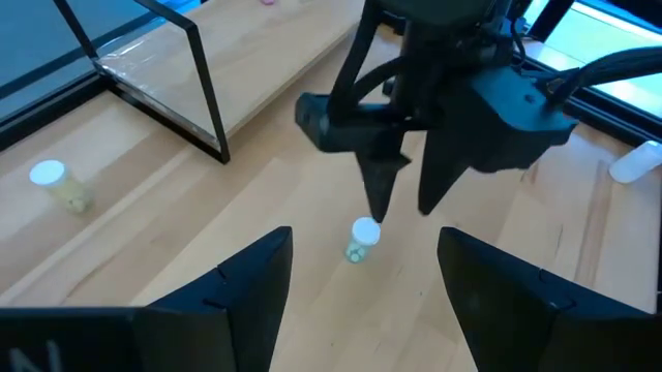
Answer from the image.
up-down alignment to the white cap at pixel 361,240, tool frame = down by 9.5 centimeters
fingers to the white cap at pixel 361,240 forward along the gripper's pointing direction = 17.8 centimeters
